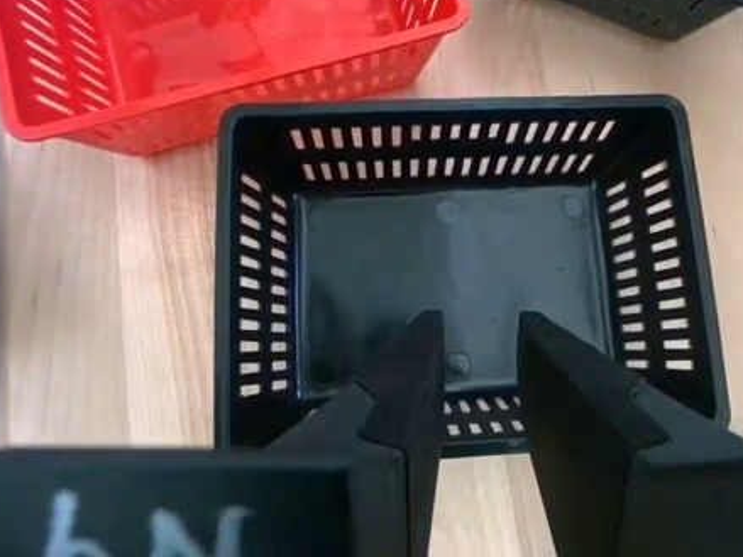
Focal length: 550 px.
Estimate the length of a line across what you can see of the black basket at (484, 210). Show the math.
Actual size ≈ 15.5 cm
Edge pixels: (218, 283), (708, 273)
Size in pixels = √((708 - 218)² + (283 - 273)²) = 490 px
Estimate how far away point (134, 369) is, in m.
0.212
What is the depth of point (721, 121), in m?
0.247
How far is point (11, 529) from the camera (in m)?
0.034
